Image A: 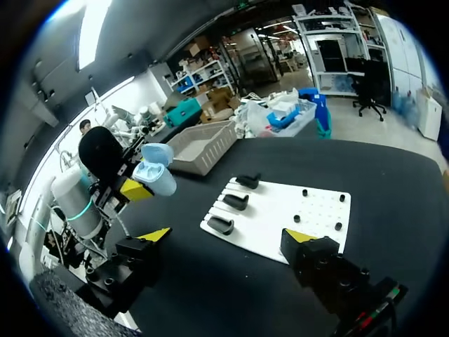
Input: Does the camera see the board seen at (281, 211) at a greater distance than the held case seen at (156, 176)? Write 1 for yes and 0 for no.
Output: 1
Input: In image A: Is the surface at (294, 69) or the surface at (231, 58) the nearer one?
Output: the surface at (231, 58)
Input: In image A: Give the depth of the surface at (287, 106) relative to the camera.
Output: 2.3 ft
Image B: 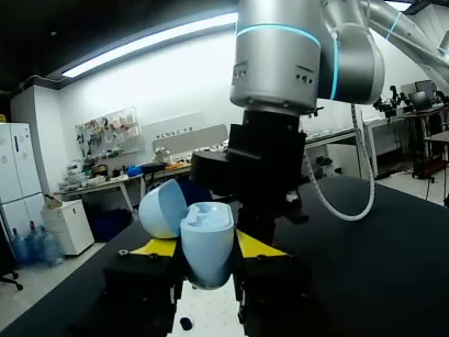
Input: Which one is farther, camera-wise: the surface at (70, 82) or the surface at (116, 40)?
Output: the surface at (70, 82)
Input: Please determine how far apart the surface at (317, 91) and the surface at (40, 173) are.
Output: 12.3 ft
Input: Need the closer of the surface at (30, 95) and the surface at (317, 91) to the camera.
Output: the surface at (317, 91)
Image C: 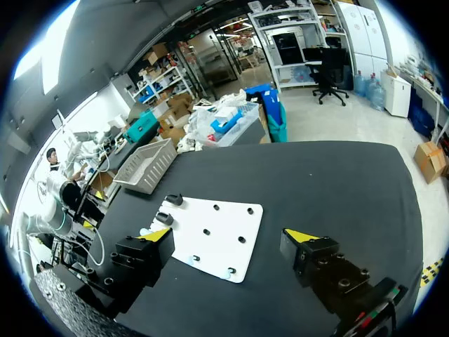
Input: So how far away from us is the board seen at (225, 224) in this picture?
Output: 1.0 ft
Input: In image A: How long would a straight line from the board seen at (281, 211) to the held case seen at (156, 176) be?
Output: 0.8 ft
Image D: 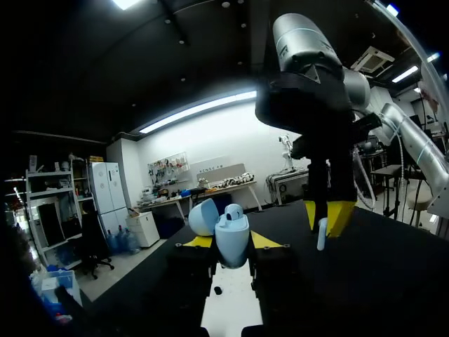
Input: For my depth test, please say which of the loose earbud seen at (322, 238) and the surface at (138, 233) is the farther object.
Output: the surface at (138, 233)
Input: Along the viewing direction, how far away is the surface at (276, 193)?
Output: 7.6 ft
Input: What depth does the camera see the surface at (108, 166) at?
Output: 7.9 ft
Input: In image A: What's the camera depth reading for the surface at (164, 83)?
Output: 13.0 ft
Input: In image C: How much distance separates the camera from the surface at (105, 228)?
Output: 1.6 ft
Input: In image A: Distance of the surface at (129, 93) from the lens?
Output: 10.6 ft
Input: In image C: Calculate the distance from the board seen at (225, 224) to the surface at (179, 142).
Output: 2.9 ft
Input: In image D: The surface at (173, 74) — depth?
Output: 7.8 ft
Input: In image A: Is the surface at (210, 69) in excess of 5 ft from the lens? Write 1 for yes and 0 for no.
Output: 1
